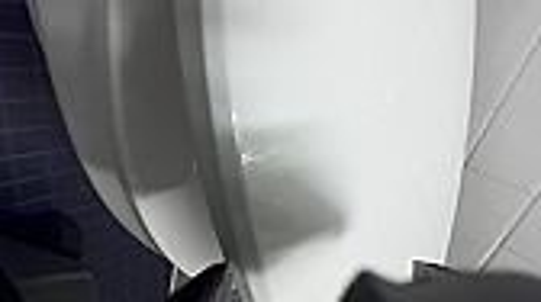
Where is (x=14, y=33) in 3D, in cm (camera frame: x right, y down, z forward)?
(-38.9, -19.5, 44.2)

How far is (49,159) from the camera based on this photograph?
0.552m

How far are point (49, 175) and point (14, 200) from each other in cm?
7.1

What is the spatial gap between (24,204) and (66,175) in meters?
0.086

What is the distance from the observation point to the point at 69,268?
0.496m

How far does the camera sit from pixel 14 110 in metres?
0.483

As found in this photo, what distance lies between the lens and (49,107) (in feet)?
1.697

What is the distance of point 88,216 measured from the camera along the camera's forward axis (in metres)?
0.662

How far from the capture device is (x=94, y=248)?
0.712m

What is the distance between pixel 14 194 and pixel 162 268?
0.507 metres

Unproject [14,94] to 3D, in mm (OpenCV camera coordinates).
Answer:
(-417, -107, 474)

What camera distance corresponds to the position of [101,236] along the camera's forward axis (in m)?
0.711

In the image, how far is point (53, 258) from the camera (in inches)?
19.36

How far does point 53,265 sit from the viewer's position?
47.2 centimetres

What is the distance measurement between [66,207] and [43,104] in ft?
0.752

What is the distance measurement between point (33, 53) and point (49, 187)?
0.260m

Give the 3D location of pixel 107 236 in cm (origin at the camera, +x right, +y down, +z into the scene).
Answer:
(-39.9, 19.5, 72.4)
